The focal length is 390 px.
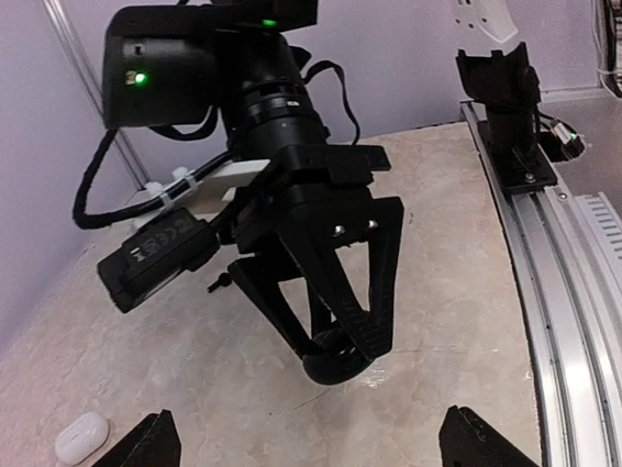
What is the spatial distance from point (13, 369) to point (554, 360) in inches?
26.05

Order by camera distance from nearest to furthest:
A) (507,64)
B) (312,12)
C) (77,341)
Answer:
(312,12) < (507,64) < (77,341)

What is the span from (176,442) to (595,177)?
476 millimetres

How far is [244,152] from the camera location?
0.20 metres

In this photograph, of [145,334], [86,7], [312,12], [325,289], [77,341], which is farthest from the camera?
[86,7]

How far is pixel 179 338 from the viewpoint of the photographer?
0.39m

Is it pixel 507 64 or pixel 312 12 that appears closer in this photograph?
pixel 312 12

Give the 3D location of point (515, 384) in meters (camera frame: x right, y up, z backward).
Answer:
(0.145, -0.105, -0.233)

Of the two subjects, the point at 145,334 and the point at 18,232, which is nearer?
the point at 145,334

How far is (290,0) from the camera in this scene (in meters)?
0.20

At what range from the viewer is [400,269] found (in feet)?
1.21

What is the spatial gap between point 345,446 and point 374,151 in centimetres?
19.6

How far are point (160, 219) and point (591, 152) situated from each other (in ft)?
1.66

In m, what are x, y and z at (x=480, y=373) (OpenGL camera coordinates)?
(0.124, -0.100, -0.251)

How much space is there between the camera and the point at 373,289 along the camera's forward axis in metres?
0.19

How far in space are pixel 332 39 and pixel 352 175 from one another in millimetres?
541

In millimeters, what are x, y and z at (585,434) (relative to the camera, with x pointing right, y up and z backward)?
(176, -127, -181)

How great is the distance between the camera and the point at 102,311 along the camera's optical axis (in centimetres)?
48.2

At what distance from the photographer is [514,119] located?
41.2 centimetres

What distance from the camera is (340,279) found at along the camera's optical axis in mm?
172

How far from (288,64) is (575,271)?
0.29 meters

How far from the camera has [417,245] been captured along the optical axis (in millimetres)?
387

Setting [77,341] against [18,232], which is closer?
[77,341]
